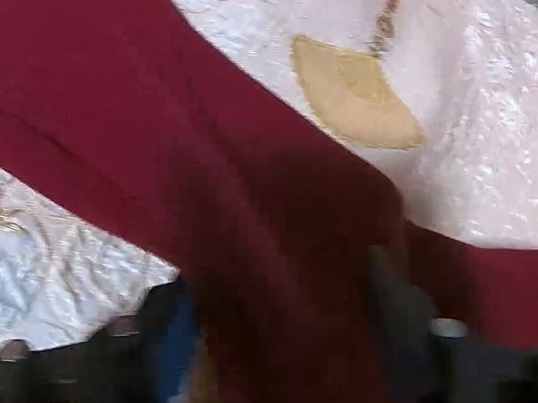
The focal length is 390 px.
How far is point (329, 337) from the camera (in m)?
0.117
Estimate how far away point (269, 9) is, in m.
0.150
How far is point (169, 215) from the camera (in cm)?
11.1
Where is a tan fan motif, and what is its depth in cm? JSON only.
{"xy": [351, 94], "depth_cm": 16.4}
